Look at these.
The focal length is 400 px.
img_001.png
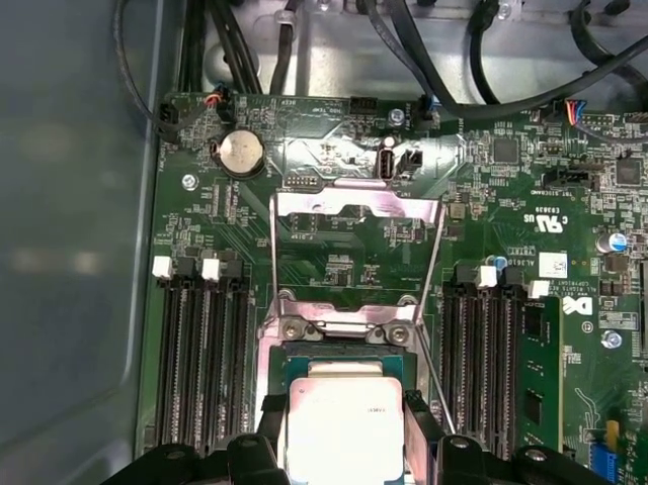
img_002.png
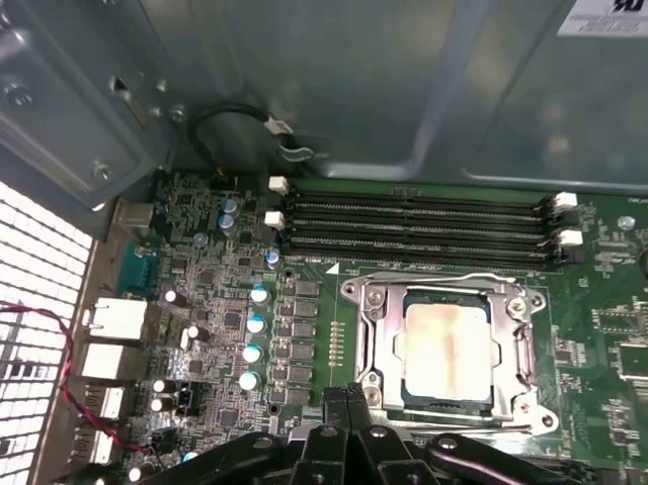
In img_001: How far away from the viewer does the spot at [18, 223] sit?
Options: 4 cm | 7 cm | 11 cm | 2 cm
11 cm
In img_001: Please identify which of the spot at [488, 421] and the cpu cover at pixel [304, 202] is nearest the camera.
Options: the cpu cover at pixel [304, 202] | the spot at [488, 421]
the cpu cover at pixel [304, 202]
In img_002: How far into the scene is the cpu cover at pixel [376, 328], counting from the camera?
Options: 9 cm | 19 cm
19 cm
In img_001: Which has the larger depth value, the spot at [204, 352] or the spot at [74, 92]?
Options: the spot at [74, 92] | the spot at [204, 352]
the spot at [204, 352]
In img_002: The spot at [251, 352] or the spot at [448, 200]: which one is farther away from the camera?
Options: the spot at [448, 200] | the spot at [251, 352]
the spot at [448, 200]
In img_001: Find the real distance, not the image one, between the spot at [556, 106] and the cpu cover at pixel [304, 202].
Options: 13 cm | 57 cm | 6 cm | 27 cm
13 cm
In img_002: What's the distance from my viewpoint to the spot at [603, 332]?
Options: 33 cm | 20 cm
20 cm
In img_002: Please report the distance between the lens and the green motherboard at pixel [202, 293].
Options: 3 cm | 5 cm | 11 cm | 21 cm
21 cm
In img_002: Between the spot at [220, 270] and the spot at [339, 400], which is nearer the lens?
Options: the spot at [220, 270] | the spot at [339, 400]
the spot at [339, 400]
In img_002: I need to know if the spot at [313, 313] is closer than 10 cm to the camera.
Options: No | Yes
No
